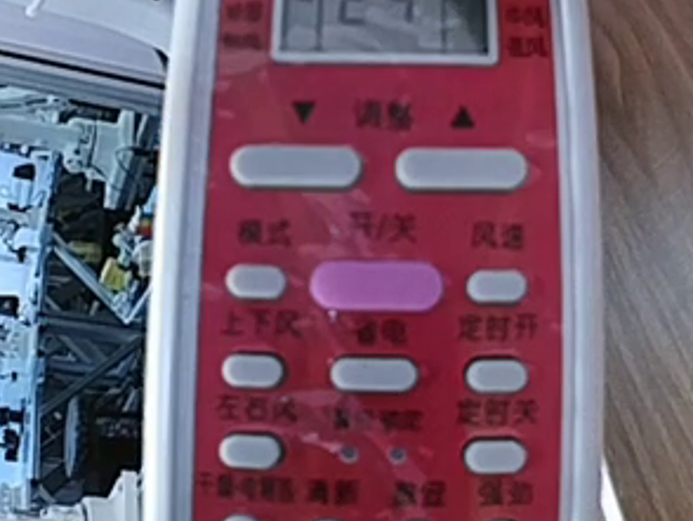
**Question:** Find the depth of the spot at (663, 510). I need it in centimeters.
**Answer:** 29.7 cm

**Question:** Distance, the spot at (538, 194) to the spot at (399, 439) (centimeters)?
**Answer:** 3.2 cm

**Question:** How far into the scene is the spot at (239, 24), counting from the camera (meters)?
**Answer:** 0.094 m

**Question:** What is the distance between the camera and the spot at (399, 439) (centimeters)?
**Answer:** 8.7 cm

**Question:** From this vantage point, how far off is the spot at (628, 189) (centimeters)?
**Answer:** 34.1 cm

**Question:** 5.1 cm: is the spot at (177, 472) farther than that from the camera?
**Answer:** Yes

